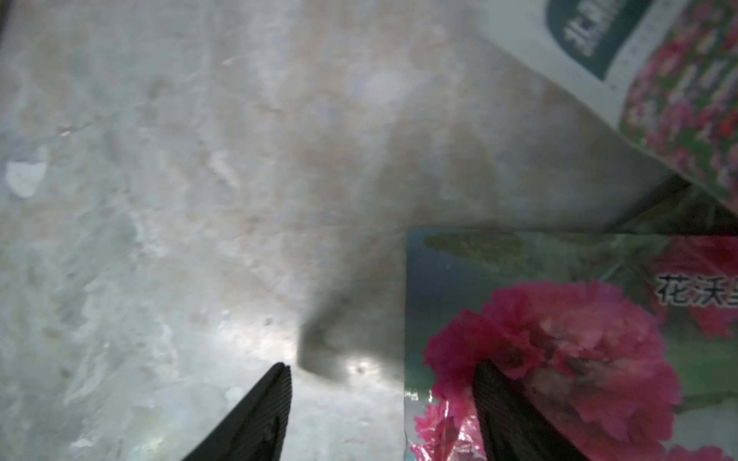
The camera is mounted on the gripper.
How far would my fingertips travel in a straight line to get to the magenta packet at pixel (x=559, y=339)?
A) 0.063 metres B) 0.038 metres
A

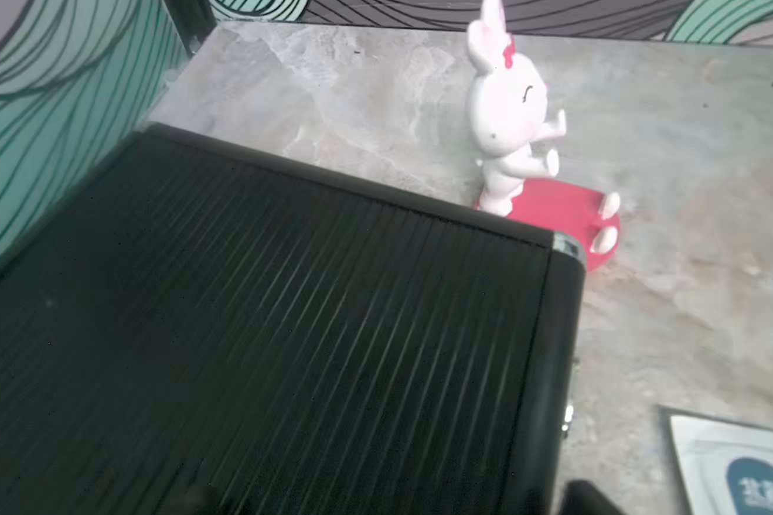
How far would my fingertips travel in a straight line to get to the black ribbed slab at pixel (x=258, y=370)?
A) 0.099 metres B) 0.055 metres C) 0.030 metres D) 0.017 metres
B

